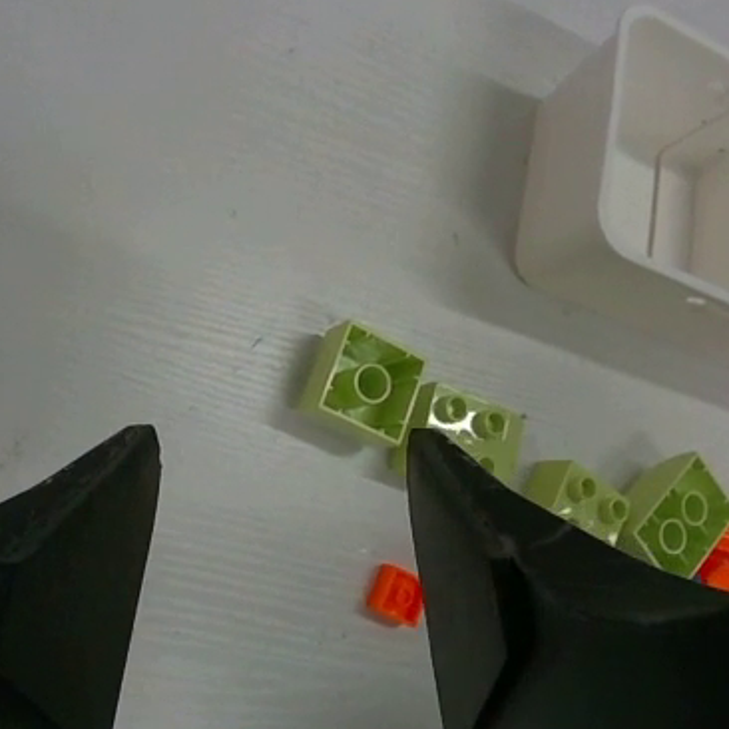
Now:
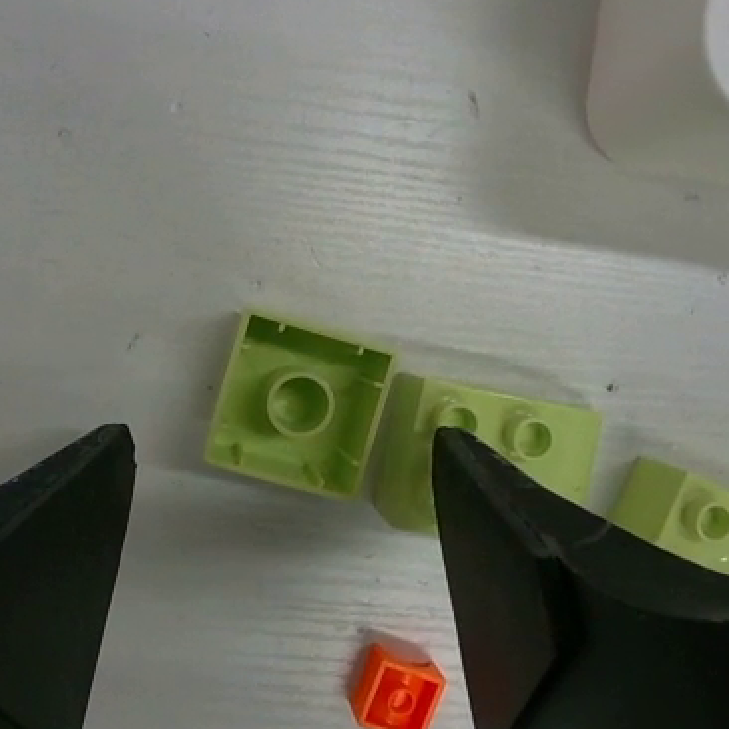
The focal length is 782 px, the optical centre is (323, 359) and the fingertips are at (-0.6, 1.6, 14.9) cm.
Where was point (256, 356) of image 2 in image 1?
[352, 350]
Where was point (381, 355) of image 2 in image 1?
[418, 360]
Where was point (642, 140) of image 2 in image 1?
[552, 269]
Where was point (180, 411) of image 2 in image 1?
[283, 385]
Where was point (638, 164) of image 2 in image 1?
[543, 286]
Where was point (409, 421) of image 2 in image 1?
[426, 407]
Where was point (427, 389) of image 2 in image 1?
[437, 388]
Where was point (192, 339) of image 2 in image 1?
[295, 344]
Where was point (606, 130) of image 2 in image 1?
[527, 265]
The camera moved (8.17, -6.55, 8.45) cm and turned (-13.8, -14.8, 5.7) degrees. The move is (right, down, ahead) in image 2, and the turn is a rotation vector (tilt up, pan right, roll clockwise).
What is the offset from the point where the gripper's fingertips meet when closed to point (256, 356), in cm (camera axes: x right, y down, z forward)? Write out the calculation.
Same point in image 1: (352, 350)
Lens distortion: small
Without the rotation = (352, 350) rotated by (13.8, 14.8, -5.7) degrees = (555, 138)
Shift in x = 555 − 256 = 299 px
Pixels from centre = 555 − 323 = 232 px
Depth = (focal length × move right − pixels from centre × move ahead) ÷ shift = (782 × 8.17 − 232 × 8.45) ÷ 299 = (6388.94 − 1960.4) ÷ 299 = 4428.54 ÷ 299 = 14.8 cm
Right of the camera = (x − centre x) × depth ÷ focal length = (256 − 323) × 14.8 ÷ 782 = -1.3 cm
Down from the camera = (y − centre y) × depth ÷ focal length = (356 − 359) × 14.8 ÷ 782 = -0.1 cm
From the fingertips = (right, down, depth) − fingertips = (-1.3, -0.1, 14.8) − (-0.6, 1.6, 14.9) = (-0.7, -1.7, -0.1) cm
Would closing now pinch that exact spot? maybe
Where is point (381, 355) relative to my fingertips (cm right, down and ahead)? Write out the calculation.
Same point in image 1: (418, 360)
Lens distortion: small
Without the rotation = (418, 360) rotated by (13.8, 14.8, -5.7) degrees = (632, 139)
Shift in x = 632 − 381 = 251 px
Pixels from centre = 632 − 323 = 309 px
Depth = (focal length × move right − pixels from centre × move ahead) ÷ shift = (782 × 8.17 − 309 × 8.45) ÷ 251 = (6388.94 − 2611.05) ÷ 251 = 3777.89 ÷ 251 = 15.1 cm
Right of the camera = (x − centre x) × depth ÷ focal length = (381 − 323) × 15.1 ÷ 782 = 1.1 cm
Down from the camera = (y − centre y) × depth ÷ focal length = (355 − 359) × 15.1 ÷ 782 = -0.1 cm
From the fingertips = (right, down, depth) − fingertips = (1.1, -0.1, 15.1) − (-0.6, 1.6, 14.9) = (1.7, -1.7, 0.2) cm
Would closing now pinch that exact spot? maybe
